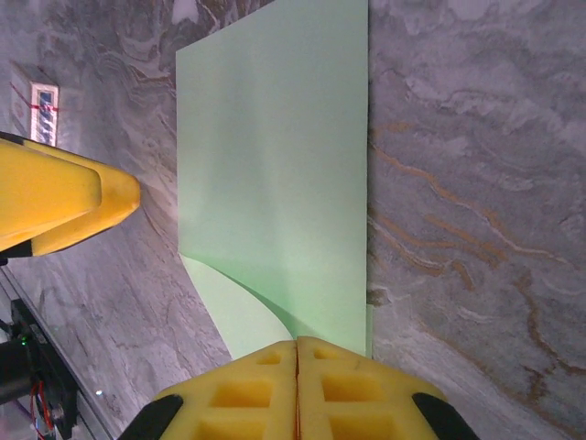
Checking: how far is the surface at (383, 241) from my camera right now, in centimeters? Leave out the unit.
11.0
Identify the one closer to the camera: the surface at (135, 102) or the paper seen at (276, 165).
paper seen at (276, 165)
Determine whether the surface at (101, 291) or the surface at (488, 250) is closer to the camera.
surface at (488, 250)
Work out how far the paper seen at (276, 165) is from the surface at (63, 141). (in centimeters) Leave out the unit.
24.0
